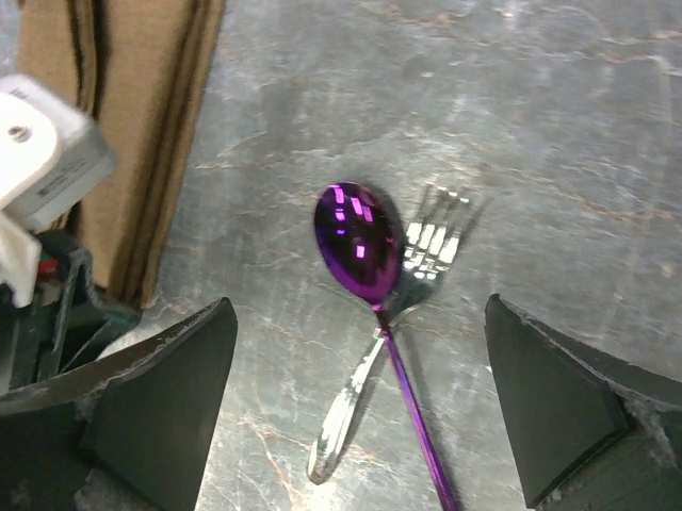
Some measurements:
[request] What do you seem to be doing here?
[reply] Probably reaching to pick up cutlery
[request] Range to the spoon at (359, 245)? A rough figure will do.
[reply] 0.19 m.
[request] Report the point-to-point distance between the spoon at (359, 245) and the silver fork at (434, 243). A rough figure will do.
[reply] 0.03 m.
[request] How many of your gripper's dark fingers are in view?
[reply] Two
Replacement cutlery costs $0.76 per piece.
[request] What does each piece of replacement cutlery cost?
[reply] $0.76
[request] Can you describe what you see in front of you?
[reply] A shiny purple spoon lies across a silver fork on a grey, marbled surface. A folded brown cloth is at the upper left, next to some white, grey and black hardware. Dark gripper fingers reach in from the lower left and right.
